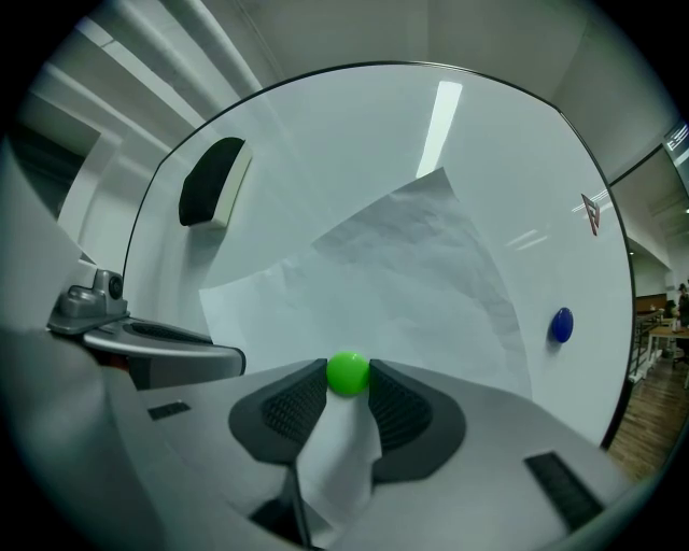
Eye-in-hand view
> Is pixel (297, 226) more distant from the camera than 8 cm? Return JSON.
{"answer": true}
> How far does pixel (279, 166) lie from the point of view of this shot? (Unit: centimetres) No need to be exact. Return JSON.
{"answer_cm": 15}
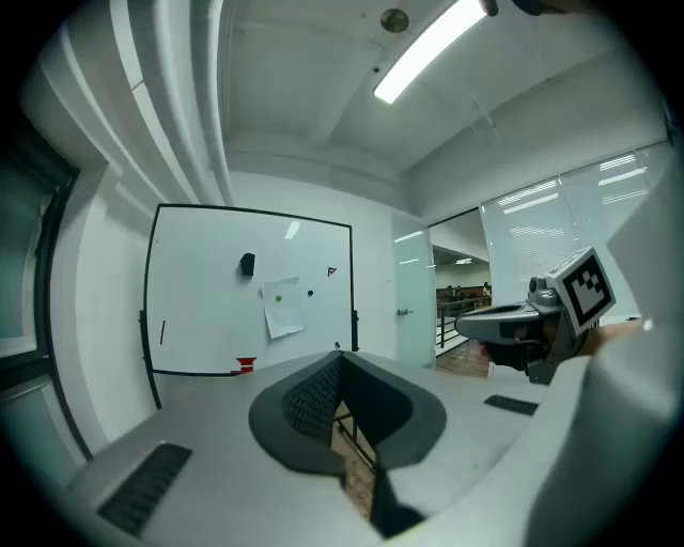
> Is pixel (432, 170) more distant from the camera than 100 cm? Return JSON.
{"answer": true}
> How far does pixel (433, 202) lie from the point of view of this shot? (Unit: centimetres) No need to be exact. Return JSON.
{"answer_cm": 253}
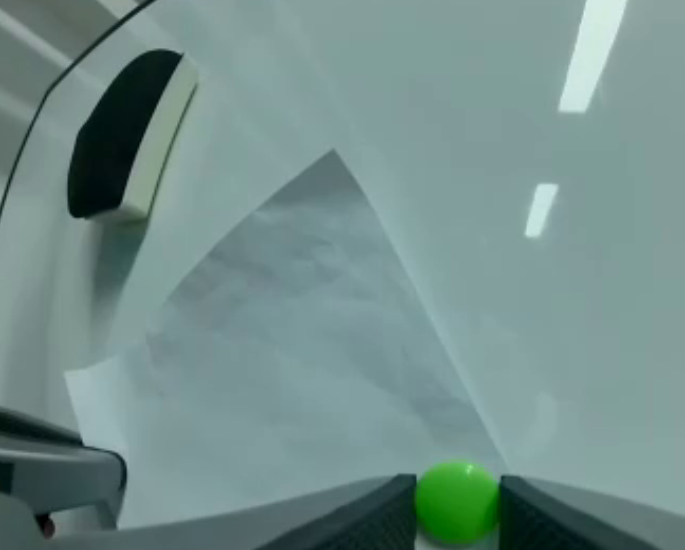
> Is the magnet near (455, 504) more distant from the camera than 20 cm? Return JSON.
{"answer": false}
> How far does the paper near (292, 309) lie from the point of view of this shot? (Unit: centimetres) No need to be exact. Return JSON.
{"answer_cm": 13}
